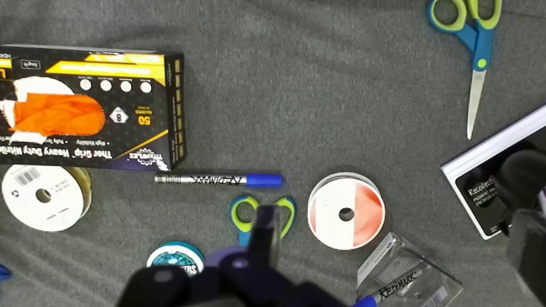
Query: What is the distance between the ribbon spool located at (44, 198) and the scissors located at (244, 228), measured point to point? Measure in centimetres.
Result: 26cm
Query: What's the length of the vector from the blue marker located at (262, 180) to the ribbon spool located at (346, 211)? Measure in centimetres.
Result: Looks like 12cm.
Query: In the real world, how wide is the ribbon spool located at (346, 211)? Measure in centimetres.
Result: My estimate is 10cm.
